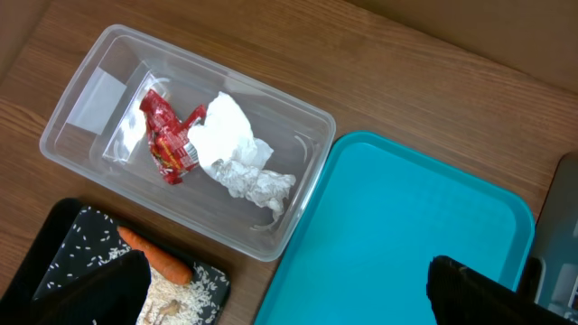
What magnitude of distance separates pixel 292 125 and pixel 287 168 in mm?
64

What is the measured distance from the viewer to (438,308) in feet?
0.294

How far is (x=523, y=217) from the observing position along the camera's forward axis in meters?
0.411

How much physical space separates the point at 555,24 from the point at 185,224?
535 millimetres

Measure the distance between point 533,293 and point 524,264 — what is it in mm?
36

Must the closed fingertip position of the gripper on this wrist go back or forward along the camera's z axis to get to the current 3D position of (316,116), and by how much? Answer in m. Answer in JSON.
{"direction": "forward", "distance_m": 0.248}

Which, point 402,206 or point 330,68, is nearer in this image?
point 402,206

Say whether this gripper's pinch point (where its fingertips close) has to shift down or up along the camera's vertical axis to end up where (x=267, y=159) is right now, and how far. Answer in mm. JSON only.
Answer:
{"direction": "up", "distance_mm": 40}

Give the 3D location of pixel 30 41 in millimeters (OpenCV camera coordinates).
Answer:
(-428, -200, 478)

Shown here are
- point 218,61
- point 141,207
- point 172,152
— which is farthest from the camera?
point 218,61

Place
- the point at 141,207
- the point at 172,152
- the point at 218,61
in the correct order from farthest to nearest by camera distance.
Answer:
1. the point at 218,61
2. the point at 141,207
3. the point at 172,152

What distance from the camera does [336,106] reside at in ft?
1.485

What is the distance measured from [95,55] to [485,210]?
568 millimetres

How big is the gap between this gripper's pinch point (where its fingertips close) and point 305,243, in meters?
0.337

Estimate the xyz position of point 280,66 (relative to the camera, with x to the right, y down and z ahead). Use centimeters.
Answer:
(-1.6, -15.4, 46.4)

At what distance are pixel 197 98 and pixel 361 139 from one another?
25.8 centimetres

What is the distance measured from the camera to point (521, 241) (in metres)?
0.407

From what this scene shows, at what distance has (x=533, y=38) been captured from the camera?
1.283 feet

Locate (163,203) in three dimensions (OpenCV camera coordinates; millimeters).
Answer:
(-188, 59, 431)

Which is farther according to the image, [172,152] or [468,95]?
[468,95]

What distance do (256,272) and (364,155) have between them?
23.1 centimetres

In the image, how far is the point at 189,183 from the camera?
43.5 cm

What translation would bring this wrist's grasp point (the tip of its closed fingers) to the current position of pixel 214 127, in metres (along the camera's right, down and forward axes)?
(-0.103, -0.083, 0.308)

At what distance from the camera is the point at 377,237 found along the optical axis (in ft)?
1.379

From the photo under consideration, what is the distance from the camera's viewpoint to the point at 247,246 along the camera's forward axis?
1.284ft

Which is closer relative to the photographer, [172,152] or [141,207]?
[172,152]

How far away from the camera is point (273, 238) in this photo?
1.373ft
